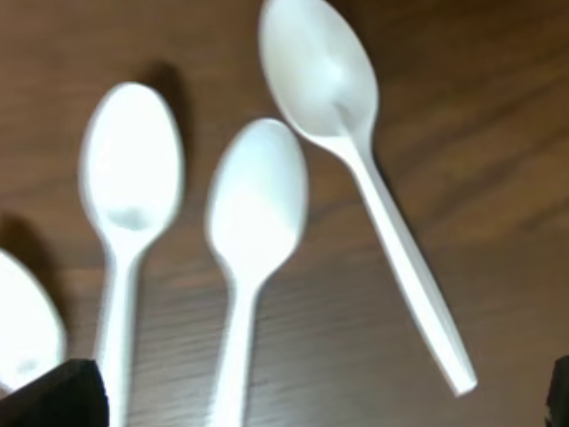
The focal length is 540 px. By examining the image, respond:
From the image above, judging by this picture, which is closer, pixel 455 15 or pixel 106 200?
pixel 455 15

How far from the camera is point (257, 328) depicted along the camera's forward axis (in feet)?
0.711

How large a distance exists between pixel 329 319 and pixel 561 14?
5.71 inches

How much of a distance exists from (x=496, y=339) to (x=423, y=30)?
0.398 feet

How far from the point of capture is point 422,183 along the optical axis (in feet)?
0.667

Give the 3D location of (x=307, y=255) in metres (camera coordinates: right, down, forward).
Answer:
(0.010, 0.016, 0.212)

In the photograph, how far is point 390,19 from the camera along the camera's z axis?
201 mm

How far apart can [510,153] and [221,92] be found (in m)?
0.113

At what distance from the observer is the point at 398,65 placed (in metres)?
0.202

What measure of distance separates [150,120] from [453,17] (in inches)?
4.79

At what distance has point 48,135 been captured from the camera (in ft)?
0.736

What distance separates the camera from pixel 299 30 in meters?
0.200

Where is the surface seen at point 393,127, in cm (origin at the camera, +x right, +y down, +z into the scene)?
(4.2, -3.3, 20.3)

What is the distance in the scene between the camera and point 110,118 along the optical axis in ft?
0.700

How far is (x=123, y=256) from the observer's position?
22.1 cm

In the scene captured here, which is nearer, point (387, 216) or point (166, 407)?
point (387, 216)

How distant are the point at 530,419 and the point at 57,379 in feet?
0.606

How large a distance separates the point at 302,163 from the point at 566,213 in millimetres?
102

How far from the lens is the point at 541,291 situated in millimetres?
199

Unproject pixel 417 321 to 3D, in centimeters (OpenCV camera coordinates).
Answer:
(5.2, 4.2, 20.7)
